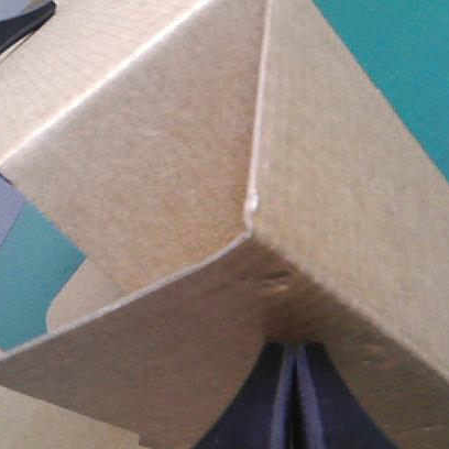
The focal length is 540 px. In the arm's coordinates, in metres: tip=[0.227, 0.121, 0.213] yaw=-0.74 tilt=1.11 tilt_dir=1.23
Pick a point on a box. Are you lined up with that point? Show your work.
Box: at (376, 220)
Going straight down, the gripper lands at: (428, 447)
Error right in the image ≈ 0.020 m (measured in the arm's xy plane; from this camera angle, the point appears left of the landing spot)
Error up in the image ≈ 0.042 m
Image right, in the arm's axes = (cos(yaw), sin(yaw)) = (cos(-0.74), sin(-0.74)) = (0.738, -0.674)
Image up, in the arm's axes = (-sin(yaw), cos(yaw)) = (0.674, 0.738)
Move = error right × image right + error up × image up = 0.020 × (0.738, -0.674) + 0.042 × (0.674, 0.738) = (0.043, 0.018) m
New position = tip + move = (0.227, 0.121) + (0.043, 0.018) = (0.270, 0.139) m
Length of the move = √(0.043² + 0.018²) = 0.047 m
Lined up (within 0.02 m)? 0.047 ≥ 0.02, so no
